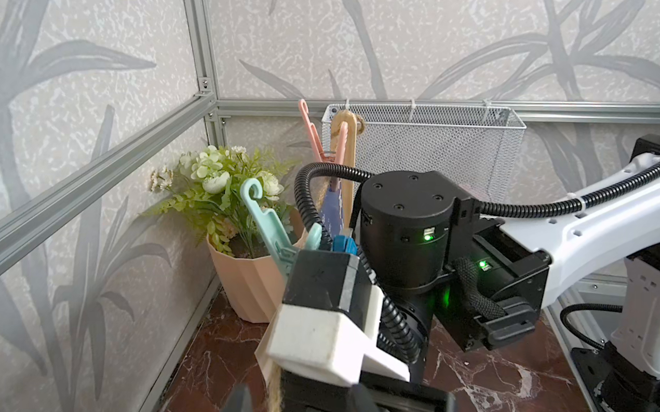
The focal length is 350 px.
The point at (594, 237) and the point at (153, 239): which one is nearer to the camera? the point at (594, 237)
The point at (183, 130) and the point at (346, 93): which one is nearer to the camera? the point at (183, 130)
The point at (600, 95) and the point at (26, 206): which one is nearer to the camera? the point at (26, 206)
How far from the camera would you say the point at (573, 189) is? 77.7cm
